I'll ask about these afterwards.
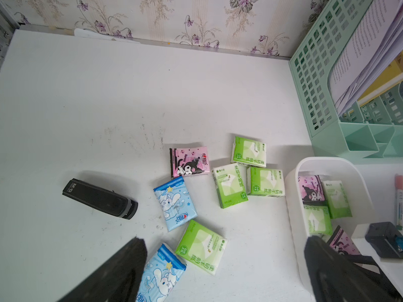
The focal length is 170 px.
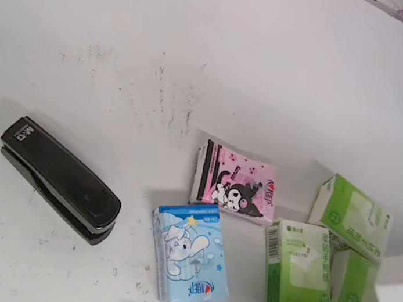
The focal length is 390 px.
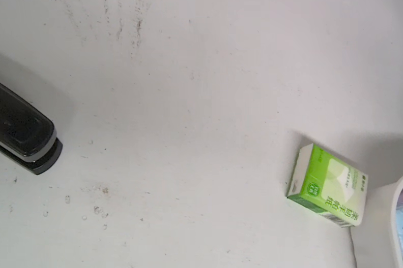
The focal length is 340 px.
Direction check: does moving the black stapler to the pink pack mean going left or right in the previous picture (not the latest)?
right
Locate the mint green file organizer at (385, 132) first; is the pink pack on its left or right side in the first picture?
left
